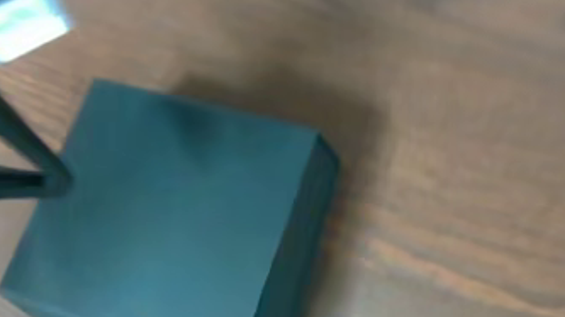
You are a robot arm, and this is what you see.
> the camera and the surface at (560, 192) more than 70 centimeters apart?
no
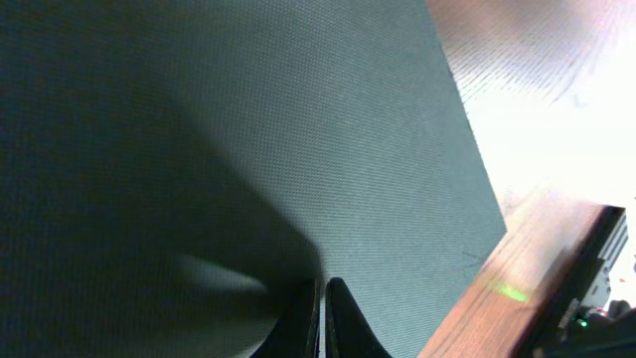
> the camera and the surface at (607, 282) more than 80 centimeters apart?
no
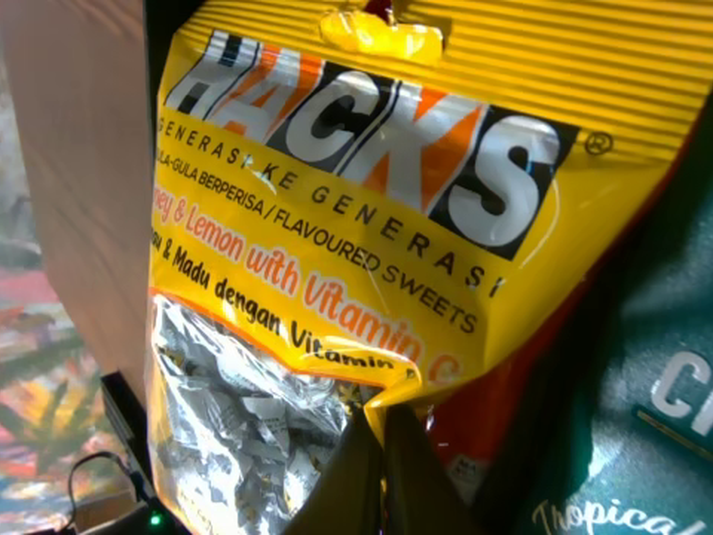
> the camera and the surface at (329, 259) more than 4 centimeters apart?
yes
